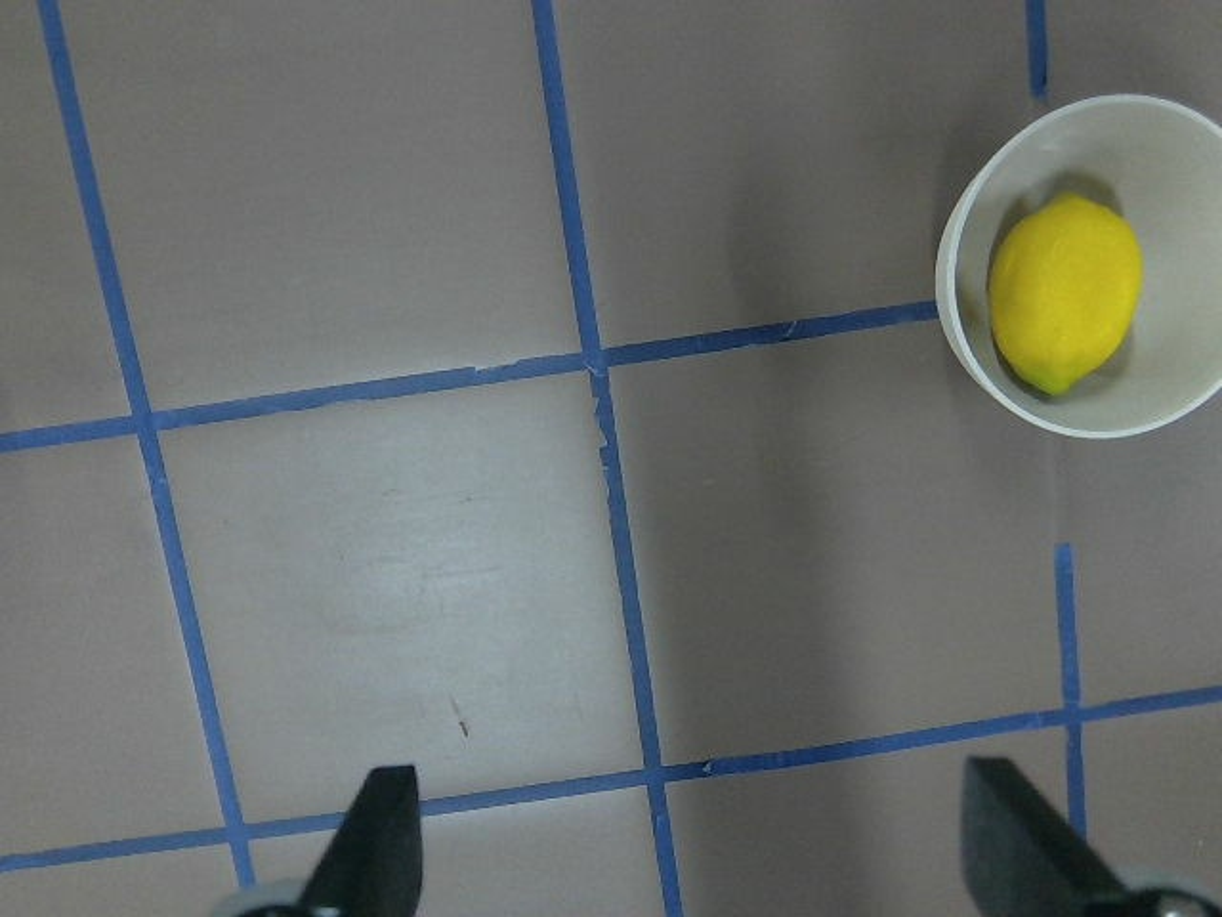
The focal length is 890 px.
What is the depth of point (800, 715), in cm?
50.0
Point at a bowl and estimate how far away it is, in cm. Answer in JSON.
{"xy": [1138, 153], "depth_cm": 41.9}
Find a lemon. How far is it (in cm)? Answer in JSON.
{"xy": [1066, 266], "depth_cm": 40.7}
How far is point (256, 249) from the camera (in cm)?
45.2
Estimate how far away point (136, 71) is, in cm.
43.7
